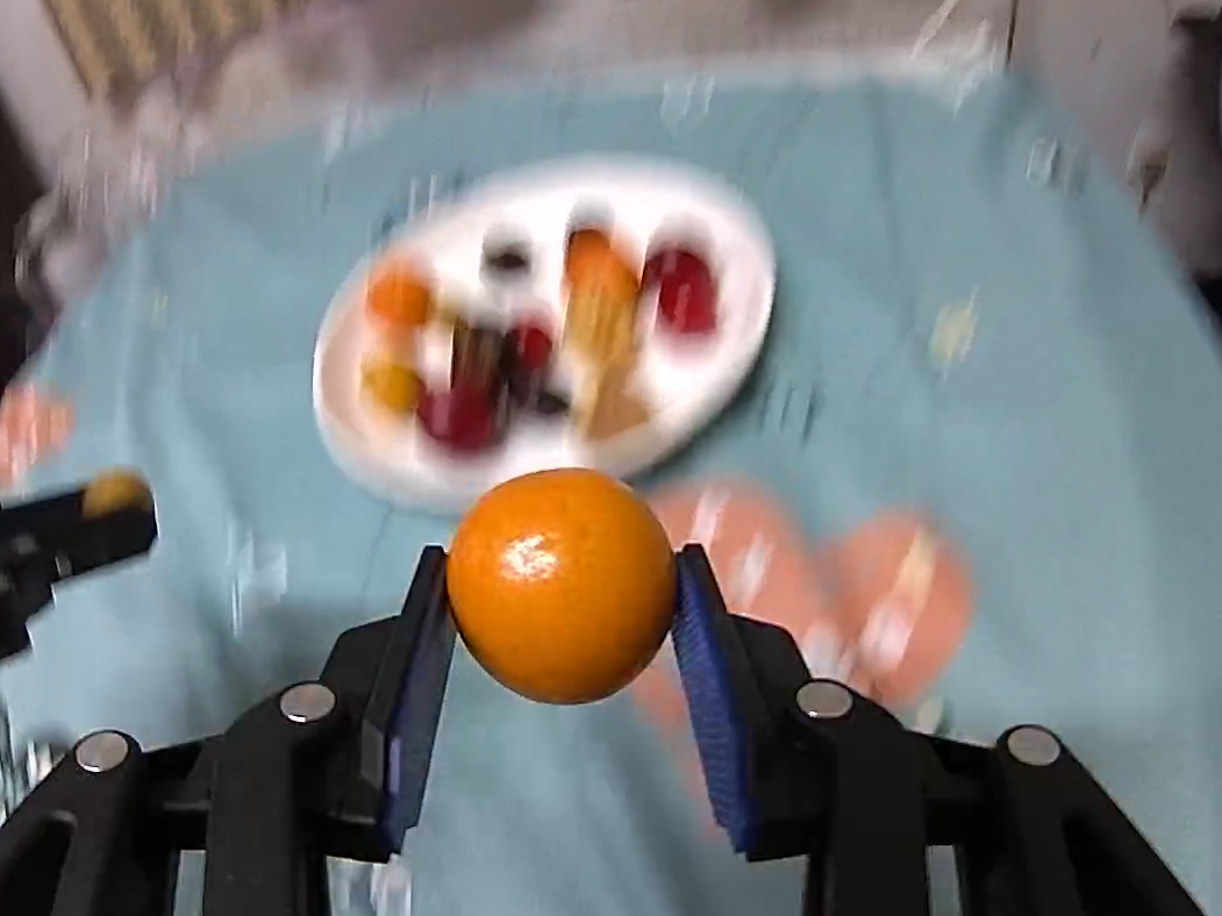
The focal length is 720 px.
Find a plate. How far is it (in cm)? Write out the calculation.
Position in the image: (704, 206)
Edges: (313, 373), (775, 284)
Size in pixels = √((775 − 313)² + (373 − 284)²) = 470 px
Actual size ≈ 25.2 cm
Distance from the camera = focal length × actual size / size in pixels = 720 × 25.2 / 470 = 38.6 cm
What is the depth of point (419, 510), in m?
0.34
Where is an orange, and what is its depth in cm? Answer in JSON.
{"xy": [562, 563], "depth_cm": 9.9}
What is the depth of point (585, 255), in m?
0.39
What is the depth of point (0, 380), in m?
1.54
